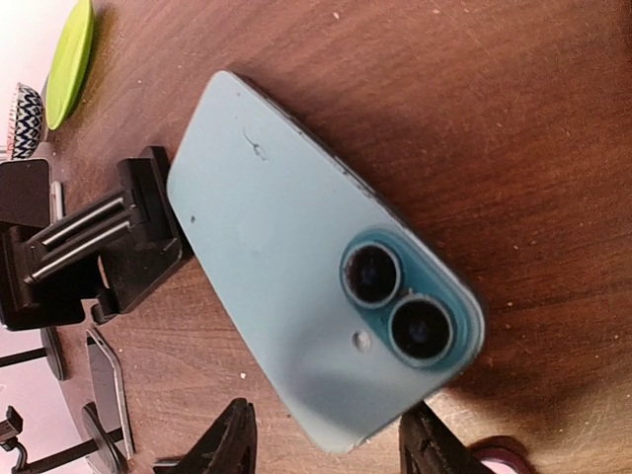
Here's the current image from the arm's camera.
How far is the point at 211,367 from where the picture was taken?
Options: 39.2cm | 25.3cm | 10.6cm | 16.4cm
16.4cm

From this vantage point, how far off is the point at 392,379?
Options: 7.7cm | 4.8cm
7.7cm

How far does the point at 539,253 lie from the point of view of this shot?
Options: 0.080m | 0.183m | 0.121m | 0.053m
0.080m

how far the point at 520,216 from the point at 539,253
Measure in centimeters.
1.2cm

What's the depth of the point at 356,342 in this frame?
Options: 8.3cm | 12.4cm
8.3cm

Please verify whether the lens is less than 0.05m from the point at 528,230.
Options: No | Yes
No

